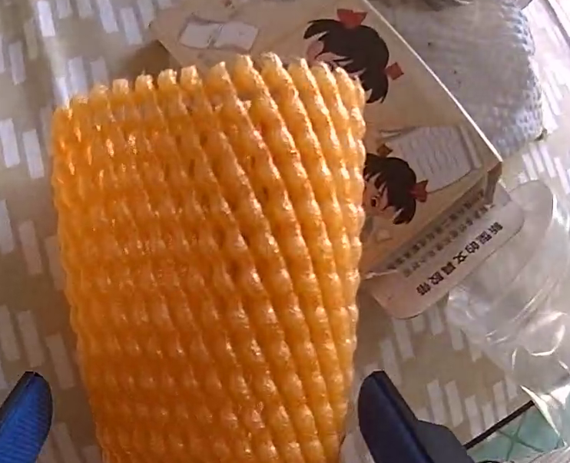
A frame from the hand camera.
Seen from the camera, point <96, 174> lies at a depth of 9.8 cm.
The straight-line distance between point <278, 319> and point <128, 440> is 4.6 cm.
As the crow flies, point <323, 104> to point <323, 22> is 4.5 cm.
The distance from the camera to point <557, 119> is 19.1 cm.
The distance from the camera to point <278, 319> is 9.6 cm.
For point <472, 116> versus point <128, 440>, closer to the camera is point <128, 440>.
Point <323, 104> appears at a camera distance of 10.1 cm.
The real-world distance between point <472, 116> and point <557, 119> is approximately 8.5 cm.
